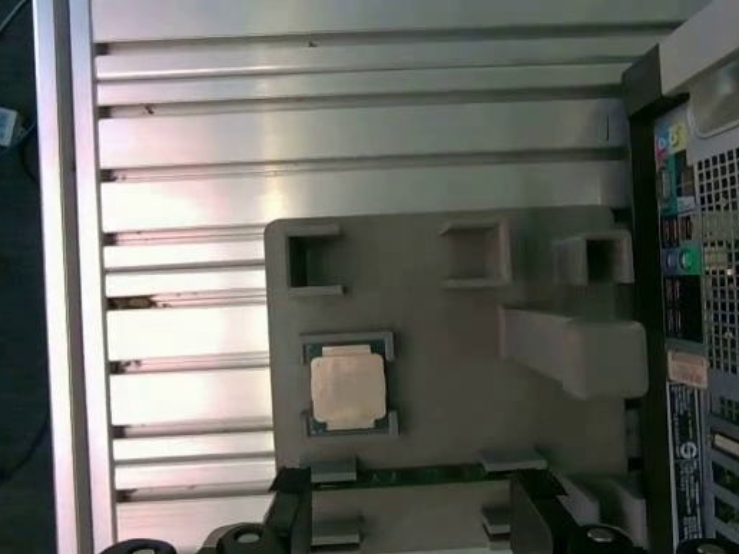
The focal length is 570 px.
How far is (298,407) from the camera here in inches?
13.54

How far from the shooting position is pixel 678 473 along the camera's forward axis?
0.336m

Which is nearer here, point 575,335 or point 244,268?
point 575,335

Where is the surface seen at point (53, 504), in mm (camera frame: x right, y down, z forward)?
(-637, 459, 1147)

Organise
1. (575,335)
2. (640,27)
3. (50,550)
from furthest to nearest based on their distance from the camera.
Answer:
(50,550) > (640,27) > (575,335)

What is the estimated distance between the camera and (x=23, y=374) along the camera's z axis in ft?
3.740

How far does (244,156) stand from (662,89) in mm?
242

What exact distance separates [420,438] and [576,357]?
0.520ft

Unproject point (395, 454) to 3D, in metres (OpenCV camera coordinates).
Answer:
(0.016, 0.108, 0.346)

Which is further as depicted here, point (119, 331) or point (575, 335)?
point (119, 331)

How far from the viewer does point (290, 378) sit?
0.344 meters

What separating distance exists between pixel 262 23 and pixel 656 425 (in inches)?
13.66

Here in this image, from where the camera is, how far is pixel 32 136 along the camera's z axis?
3.713 feet

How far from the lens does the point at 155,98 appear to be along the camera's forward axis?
0.351m

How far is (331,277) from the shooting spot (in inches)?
13.61

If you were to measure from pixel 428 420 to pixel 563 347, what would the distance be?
14.5cm

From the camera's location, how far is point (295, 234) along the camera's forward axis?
31.0 centimetres

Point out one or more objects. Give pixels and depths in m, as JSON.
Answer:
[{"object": "fixture", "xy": [423, 292], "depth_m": 0.346}, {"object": "cpu", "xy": [348, 388], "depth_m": 0.331}]
